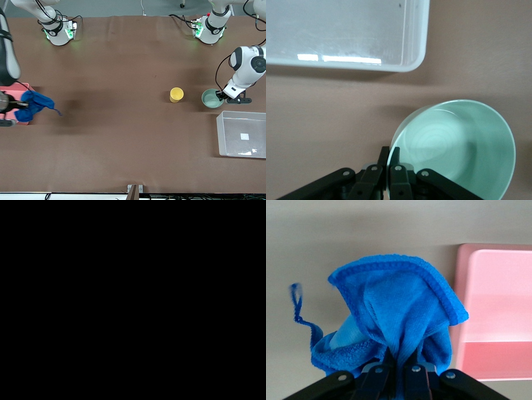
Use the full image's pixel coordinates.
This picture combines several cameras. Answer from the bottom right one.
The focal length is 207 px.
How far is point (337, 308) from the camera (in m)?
0.41
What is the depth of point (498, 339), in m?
0.46
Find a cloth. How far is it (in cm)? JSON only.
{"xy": [394, 314], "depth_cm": 14.5}
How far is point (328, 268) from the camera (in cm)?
38.2
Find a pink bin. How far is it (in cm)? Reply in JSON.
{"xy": [521, 308], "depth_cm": 43.1}
